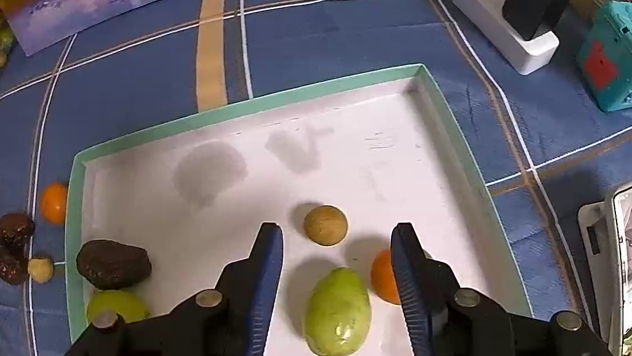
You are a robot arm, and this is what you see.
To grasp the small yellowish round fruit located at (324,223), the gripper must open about 2.6 cm.
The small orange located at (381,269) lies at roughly 19.0 cm from the camera.
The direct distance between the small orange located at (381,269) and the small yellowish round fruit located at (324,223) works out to 4.4 cm.
